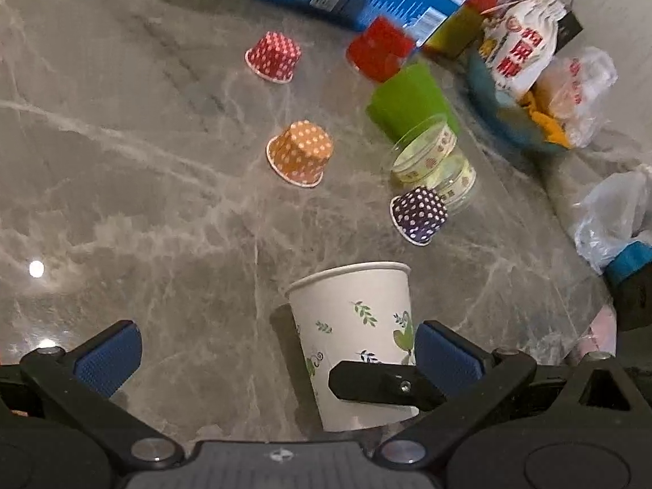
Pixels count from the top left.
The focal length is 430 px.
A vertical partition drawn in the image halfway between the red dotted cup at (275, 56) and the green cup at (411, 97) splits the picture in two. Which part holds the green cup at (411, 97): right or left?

right

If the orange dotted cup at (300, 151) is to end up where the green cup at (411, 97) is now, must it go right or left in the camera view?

right

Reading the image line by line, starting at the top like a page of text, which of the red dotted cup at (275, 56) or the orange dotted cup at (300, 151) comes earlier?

the red dotted cup

